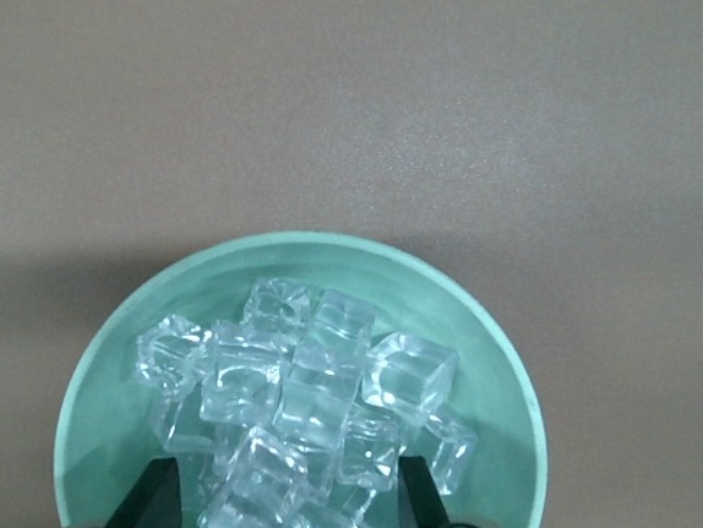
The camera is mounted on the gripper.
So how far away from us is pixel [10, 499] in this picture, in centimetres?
Depth: 19.8 cm.
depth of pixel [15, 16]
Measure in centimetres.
Approximately 18.5 cm.
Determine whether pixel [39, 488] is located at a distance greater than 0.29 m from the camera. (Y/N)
N
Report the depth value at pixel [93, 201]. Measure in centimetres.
Approximately 19.2 cm.
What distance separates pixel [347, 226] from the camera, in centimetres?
That's 19.7 cm.
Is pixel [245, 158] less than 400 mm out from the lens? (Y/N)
Y
